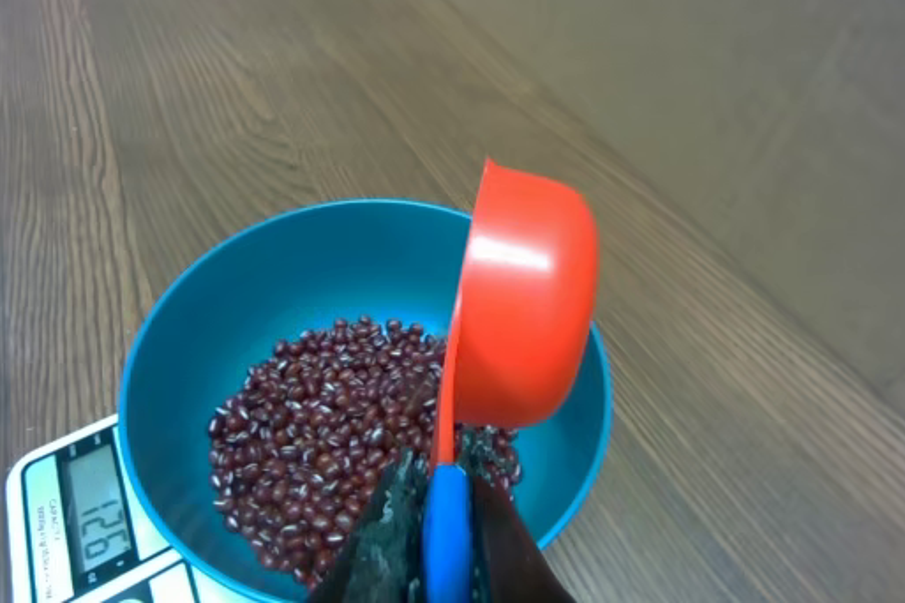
In the end effector's frame, what displacement reaches the scoop at pixel (530, 261), in centimetres? -> 1.4 to the right, 2.7 up, 3.4 forward
To get my fingers lined up with the bowl at pixel (353, 258), which way and how far do I move sideways, in centimetres? -> 5.0 to the left
How far forward until the jaws are level with the scale at pixel (92, 550), in centimetres? Just the number. -> 9.2
Advance the TCP 7 cm along its approach direction: would it remain short of the bowl at pixel (353, 258)? Answer yes or no. -> Yes.
Is the gripper to the left of the scale at pixel (92, 550) in the image? Answer yes or no. -> No.
